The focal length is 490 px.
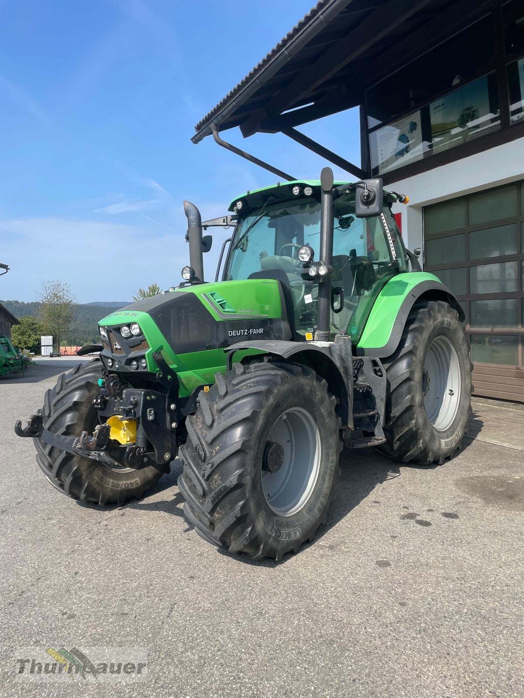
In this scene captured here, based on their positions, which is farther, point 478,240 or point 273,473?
point 478,240

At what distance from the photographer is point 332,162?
26.9ft

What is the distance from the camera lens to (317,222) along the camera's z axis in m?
3.77

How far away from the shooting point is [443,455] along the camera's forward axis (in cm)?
407

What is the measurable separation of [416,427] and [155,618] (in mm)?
2386

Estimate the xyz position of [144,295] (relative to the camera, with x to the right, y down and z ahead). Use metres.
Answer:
(-8.21, -3.73, 33.94)

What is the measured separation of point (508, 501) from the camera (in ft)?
10.9

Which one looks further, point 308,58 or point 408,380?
point 308,58

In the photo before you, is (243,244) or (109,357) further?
(243,244)

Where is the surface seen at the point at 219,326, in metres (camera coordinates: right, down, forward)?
(-0.28, -0.15, 3.19)

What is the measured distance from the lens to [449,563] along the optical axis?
8.23 feet

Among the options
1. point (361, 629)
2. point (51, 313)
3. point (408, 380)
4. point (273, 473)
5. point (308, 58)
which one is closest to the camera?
point (361, 629)

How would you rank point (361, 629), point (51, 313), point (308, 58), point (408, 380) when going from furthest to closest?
point (51, 313) → point (308, 58) → point (408, 380) → point (361, 629)

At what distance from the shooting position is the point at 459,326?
4520mm

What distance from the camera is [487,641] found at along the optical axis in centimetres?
191

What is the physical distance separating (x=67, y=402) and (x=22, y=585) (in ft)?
3.78

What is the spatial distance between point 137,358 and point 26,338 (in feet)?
111

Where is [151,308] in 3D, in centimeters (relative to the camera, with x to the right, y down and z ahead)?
(-68, -25, 297)

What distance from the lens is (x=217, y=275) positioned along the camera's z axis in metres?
4.32

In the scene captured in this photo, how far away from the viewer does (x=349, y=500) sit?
11.2 ft

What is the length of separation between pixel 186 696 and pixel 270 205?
11.0 ft

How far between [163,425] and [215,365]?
0.56 m

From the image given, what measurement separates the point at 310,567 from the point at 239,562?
375 millimetres
